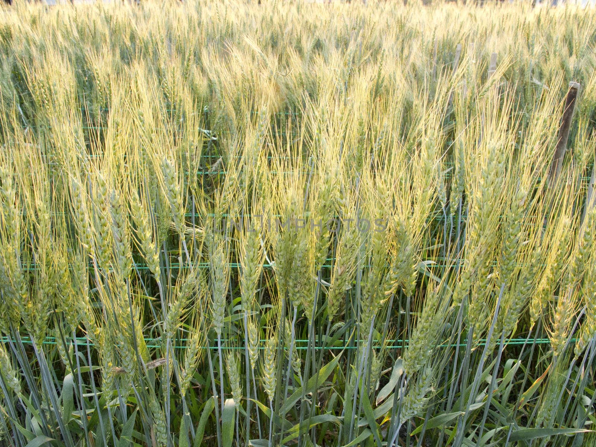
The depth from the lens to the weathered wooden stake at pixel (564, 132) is 135.9 centimetres.
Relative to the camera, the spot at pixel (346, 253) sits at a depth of 86.6 centimetres.
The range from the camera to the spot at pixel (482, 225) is 87.1 centimetres.
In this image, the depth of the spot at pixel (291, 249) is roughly 87.0 centimetres.
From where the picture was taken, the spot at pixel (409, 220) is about 87.5 centimetres away.
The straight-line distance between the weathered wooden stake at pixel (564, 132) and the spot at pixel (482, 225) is 62.0 centimetres.
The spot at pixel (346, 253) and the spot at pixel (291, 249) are 7.8 centimetres apart.
